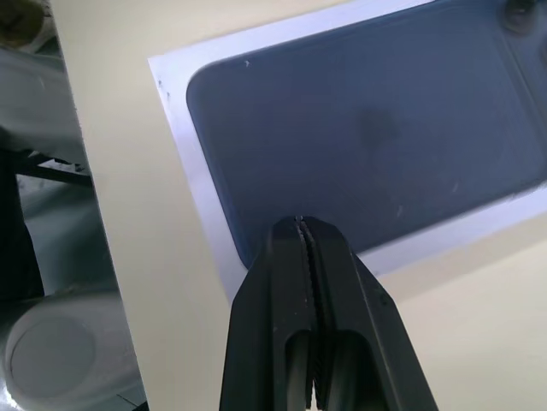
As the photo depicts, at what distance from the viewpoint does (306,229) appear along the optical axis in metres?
0.081

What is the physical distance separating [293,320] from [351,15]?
11.2 cm

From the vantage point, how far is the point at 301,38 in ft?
0.378

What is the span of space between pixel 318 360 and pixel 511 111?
0.114 metres

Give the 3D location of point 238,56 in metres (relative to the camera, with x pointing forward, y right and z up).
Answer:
(0.114, -0.010, 0.050)

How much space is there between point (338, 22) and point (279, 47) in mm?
25

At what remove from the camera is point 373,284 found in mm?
69

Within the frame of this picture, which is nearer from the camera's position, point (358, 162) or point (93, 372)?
point (358, 162)

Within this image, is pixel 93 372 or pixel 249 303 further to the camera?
pixel 93 372

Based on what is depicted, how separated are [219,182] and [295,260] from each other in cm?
4.4

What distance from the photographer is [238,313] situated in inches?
2.47

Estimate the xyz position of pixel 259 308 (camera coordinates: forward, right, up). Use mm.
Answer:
(63, -2, -19)

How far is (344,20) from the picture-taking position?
12.0cm

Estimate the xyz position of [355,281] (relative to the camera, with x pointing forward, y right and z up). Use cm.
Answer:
(6.6, 1.7, -1.5)

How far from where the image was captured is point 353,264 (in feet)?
0.229

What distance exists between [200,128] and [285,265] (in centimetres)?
5.9

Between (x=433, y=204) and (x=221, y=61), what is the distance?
85 millimetres

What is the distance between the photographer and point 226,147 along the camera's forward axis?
0.342ft

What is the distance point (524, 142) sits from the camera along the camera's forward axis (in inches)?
4.63

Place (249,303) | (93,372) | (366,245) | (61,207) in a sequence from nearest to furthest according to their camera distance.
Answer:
(249,303) < (366,245) < (93,372) < (61,207)

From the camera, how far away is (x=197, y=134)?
0.354 feet

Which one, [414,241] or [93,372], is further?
[93,372]

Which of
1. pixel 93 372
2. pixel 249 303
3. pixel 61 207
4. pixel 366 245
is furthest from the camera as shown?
pixel 61 207
